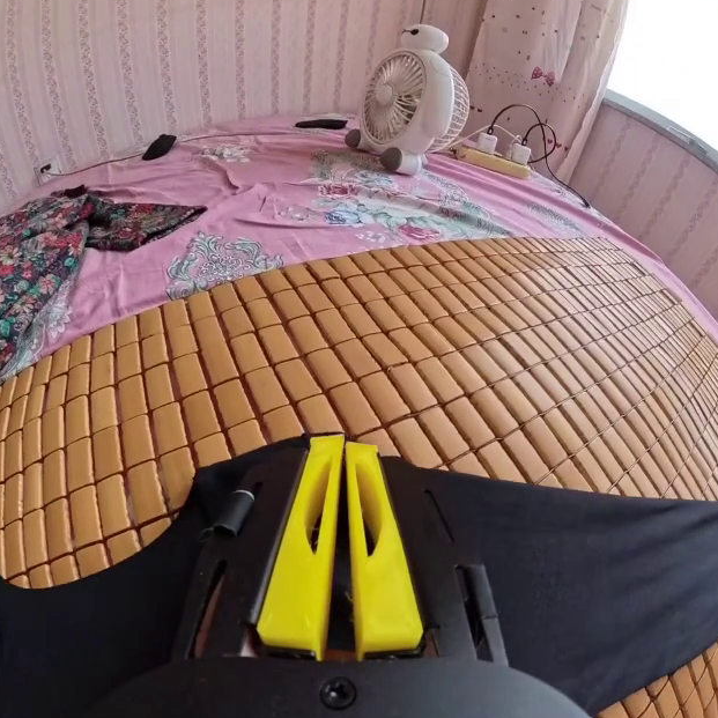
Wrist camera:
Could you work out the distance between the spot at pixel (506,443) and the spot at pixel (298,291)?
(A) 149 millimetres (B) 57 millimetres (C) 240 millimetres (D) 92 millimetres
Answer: C
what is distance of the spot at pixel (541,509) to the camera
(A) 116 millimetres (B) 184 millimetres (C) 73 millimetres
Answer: B
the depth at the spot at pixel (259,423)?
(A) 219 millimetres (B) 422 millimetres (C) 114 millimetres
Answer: A
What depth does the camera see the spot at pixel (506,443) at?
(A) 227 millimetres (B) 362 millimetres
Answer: A
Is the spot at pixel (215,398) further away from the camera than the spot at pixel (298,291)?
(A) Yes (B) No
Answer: B
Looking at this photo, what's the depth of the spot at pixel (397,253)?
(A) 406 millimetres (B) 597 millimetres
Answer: A
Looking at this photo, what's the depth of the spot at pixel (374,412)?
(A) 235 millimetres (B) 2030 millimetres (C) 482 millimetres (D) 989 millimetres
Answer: A
